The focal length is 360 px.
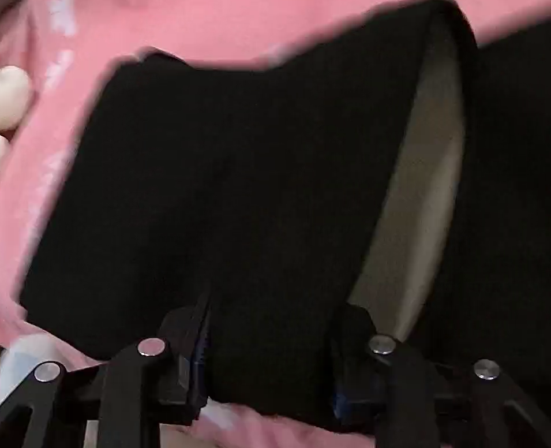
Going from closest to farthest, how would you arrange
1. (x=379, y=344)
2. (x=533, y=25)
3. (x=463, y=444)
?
(x=463, y=444) → (x=379, y=344) → (x=533, y=25)

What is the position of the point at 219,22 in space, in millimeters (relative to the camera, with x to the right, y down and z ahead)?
(-61, -219, 345)

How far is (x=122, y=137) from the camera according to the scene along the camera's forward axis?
192mm

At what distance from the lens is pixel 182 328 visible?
0.09 meters

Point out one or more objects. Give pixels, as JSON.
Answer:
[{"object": "pants", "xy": [211, 187]}]

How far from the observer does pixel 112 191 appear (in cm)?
17.7

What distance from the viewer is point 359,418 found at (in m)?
0.07

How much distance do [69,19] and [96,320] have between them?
0.71 meters

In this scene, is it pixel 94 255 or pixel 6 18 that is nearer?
pixel 94 255

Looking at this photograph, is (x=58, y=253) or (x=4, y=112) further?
(x=4, y=112)

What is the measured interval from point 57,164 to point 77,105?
0.11 m

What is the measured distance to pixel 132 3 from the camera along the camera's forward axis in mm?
498

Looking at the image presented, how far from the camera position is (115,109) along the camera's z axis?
0.21m

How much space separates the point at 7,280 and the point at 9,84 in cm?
43.4

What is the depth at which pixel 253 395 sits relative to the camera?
0.300ft

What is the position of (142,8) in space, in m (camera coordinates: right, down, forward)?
(-0.222, -0.353, 0.487)

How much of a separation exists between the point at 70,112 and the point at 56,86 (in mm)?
224

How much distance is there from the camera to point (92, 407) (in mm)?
64
